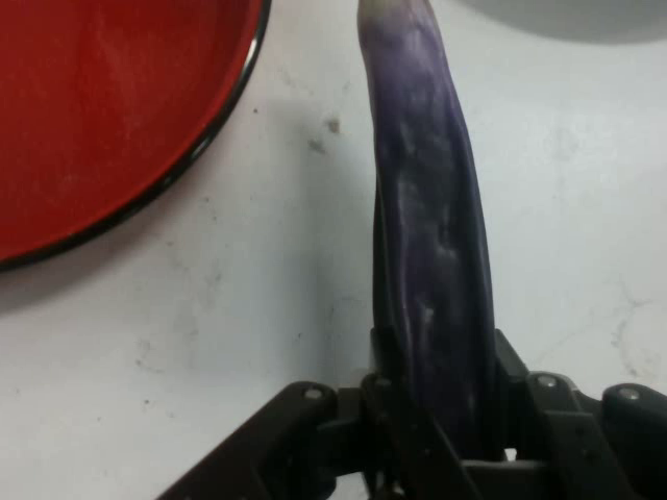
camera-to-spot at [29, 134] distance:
24 cm.
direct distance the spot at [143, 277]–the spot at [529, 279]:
15 cm.
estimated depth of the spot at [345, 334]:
23 cm.
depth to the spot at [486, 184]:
25 cm.
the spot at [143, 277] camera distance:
24 cm.
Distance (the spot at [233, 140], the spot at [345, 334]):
9 cm.
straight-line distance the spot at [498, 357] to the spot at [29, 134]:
19 cm.
